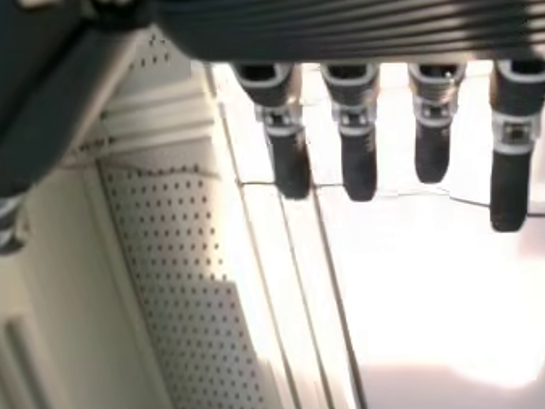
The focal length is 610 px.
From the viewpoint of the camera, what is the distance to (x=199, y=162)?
784 mm

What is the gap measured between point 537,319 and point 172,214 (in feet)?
1.633

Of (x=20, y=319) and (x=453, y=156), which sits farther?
(x=20, y=319)

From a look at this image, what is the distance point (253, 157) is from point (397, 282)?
0.226 meters

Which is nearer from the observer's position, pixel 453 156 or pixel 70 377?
pixel 453 156

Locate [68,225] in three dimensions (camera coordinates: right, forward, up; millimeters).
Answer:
(-291, 855, -29)

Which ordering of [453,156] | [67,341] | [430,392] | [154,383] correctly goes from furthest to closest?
[154,383] > [67,341] > [430,392] > [453,156]

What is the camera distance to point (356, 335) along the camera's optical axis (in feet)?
2.470

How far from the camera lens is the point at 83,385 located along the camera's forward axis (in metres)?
0.837

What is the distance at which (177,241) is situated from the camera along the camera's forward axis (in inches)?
33.77

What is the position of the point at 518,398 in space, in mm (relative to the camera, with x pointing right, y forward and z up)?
(288, 662, -233)

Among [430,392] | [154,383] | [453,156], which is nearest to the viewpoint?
[453,156]

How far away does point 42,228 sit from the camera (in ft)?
2.673

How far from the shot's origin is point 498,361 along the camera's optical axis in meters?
0.662

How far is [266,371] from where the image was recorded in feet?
2.739

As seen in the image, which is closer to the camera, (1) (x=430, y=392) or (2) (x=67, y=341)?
(1) (x=430, y=392)

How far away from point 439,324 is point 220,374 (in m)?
0.363

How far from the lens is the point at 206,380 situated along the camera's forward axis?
36.34 inches

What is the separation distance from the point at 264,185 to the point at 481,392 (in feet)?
1.195

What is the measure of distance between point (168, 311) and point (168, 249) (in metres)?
0.105

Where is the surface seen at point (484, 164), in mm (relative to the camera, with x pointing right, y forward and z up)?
(219, 605, 43)

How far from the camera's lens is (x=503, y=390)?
0.669 metres

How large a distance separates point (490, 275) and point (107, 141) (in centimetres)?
54.9
